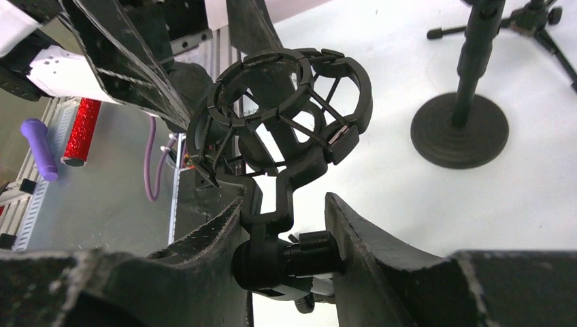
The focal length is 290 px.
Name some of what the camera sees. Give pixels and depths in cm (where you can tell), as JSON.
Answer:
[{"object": "shock-mount ring", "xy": [286, 116]}, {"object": "black round-base stand", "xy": [459, 130], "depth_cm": 36.0}, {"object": "swivel joint", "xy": [286, 261], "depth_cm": 10.1}]

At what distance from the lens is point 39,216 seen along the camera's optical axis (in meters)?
0.595

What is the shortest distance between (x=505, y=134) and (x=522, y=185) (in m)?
0.063

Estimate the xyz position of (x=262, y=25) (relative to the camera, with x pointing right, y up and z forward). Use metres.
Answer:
(-0.022, 0.109, 0.228)

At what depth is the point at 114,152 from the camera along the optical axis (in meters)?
0.603

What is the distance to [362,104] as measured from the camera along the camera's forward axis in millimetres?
128

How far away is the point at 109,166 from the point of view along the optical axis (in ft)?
1.928

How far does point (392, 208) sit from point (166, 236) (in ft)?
1.116

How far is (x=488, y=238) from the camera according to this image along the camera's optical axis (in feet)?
1.027

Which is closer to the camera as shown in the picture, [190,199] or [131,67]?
[131,67]

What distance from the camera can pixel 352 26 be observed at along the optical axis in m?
0.536

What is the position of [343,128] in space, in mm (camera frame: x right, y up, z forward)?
(22, 15, 122)

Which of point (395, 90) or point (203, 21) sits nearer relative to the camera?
point (203, 21)

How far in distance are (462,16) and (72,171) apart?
800mm

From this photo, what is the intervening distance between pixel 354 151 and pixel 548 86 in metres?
0.253

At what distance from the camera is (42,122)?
73.6cm

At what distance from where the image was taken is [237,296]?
9.5 centimetres

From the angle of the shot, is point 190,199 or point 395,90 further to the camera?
point 190,199
